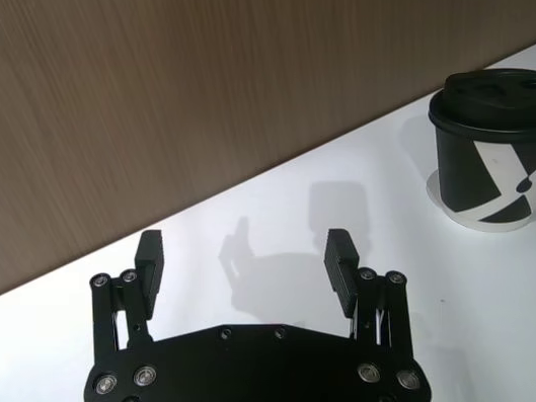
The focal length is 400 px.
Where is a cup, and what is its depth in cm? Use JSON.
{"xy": [492, 115], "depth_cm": 24.8}
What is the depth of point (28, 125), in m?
0.318
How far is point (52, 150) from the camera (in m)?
0.334
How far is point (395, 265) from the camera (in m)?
0.271
